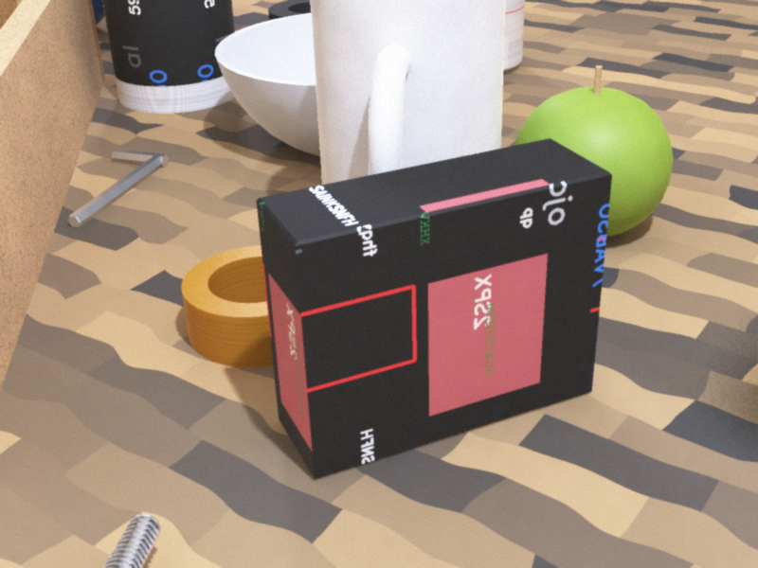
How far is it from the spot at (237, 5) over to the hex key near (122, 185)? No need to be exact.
Best guess: 35 cm.
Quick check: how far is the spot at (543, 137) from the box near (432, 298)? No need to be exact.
I get 13 cm.
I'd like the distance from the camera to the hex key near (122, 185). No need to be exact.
I'd say 43 cm.
